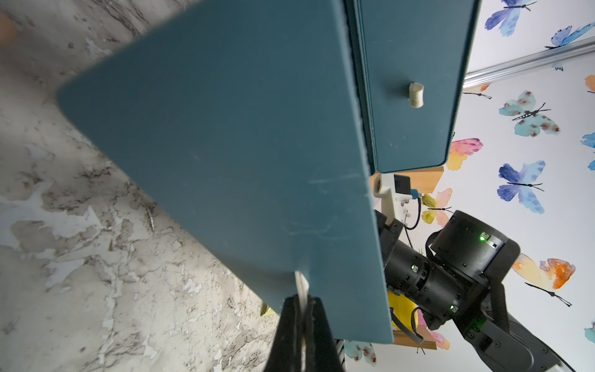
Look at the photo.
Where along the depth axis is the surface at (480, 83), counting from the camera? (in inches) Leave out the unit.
26.1
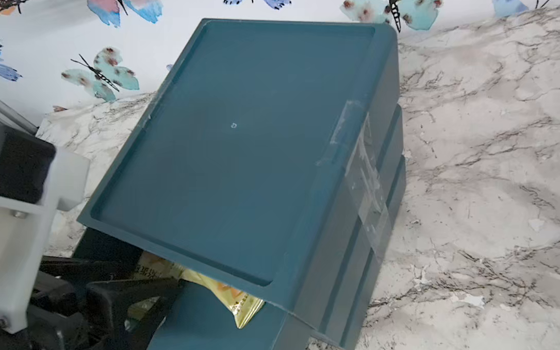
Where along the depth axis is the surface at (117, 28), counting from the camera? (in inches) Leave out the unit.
24.8
